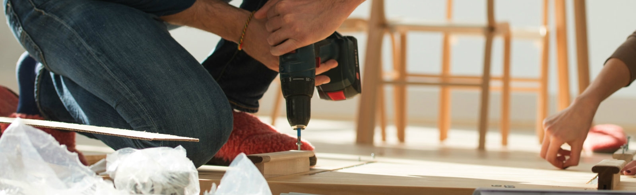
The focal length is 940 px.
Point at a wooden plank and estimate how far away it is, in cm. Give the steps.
Location: (282, 162)
Opposite edges: (254, 164), (314, 156)
Size in the image = sqrt((314 - 254)**2 + (164 - 156)**2) = 61 px
Actual size ~ 9.4 cm
Depth = focal length * actual size / size in the image = 940 * 9.4 / 61 = 144.9 cm
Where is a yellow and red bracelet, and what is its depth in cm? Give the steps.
Location: (244, 30)
Opposite edges: (238, 49), (252, 11)
Size in the image = sqrt((252 - 238)**2 + (49 - 11)**2) = 40 px
Actual size ~ 7.5 cm
Depth = focal length * actual size / size in the image = 940 * 7.5 / 40 = 176.2 cm
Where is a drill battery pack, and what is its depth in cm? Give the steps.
Location: (343, 69)
Opposite edges: (336, 32), (342, 99)
Size in the image = sqrt((342 - 336)**2 + (99 - 32)**2) = 67 px
Actual size ~ 12.9 cm
Depth = focal length * actual size / size in the image = 940 * 12.9 / 67 = 181.0 cm
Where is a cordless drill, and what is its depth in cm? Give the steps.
Location: (305, 76)
Opposite edges: (287, 119), (355, 38)
Size in the image = sqrt((355 - 287)**2 + (119 - 38)**2) = 106 px
Actual size ~ 18.4 cm
Depth = focal length * actual size / size in the image = 940 * 18.4 / 106 = 163.2 cm
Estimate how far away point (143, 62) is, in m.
1.550
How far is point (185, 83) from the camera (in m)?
1.568
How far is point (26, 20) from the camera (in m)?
1.619
